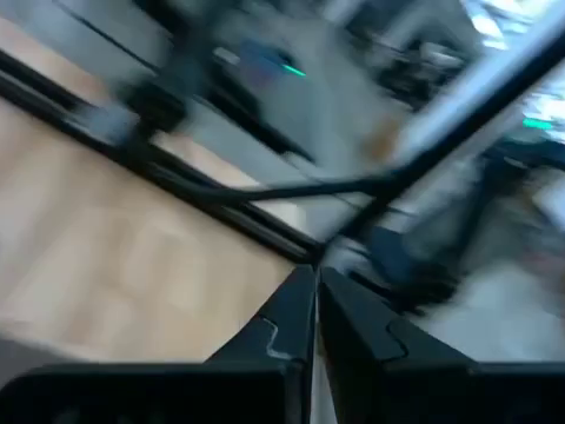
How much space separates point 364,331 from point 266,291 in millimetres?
543

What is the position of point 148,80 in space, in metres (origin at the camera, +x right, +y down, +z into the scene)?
(-0.175, -0.171, 0.497)

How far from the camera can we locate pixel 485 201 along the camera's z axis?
2.352 ft

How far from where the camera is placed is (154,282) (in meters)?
0.474

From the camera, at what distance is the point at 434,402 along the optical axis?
4.2 cm

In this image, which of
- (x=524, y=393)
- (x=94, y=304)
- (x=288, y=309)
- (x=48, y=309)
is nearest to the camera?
(x=524, y=393)

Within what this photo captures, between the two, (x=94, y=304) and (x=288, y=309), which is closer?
(x=288, y=309)

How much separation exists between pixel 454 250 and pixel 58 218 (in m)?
0.677

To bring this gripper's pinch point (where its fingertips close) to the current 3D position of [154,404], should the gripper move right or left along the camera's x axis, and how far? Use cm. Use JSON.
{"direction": "left", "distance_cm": 2.2}

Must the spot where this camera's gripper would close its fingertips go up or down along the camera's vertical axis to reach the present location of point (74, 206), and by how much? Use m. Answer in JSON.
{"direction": "up", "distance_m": 0.027}

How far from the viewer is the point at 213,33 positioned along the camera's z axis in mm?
539

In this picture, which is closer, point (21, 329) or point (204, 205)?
point (21, 329)

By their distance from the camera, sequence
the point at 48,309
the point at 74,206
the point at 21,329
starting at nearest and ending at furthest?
the point at 21,329
the point at 48,309
the point at 74,206

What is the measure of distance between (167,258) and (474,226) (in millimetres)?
568

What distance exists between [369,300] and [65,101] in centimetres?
61.1

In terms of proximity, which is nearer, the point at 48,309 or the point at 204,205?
the point at 48,309

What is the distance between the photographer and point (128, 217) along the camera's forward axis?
51.3 centimetres

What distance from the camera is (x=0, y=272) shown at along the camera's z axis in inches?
14.34

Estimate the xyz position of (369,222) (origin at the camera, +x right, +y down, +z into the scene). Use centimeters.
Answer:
(14.5, 1.7, 64.1)

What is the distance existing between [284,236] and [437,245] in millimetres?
316

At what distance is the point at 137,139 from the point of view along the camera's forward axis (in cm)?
55.4

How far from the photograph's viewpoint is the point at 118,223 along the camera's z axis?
49.5 cm

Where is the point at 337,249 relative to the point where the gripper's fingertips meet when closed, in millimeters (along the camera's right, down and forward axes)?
(86, 45, 561)

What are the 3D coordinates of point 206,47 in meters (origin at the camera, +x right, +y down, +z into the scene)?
(-0.108, -0.233, 0.542)

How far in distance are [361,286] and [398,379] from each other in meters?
0.758

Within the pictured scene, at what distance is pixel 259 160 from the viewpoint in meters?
0.898

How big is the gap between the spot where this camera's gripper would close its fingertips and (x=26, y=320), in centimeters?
35.8
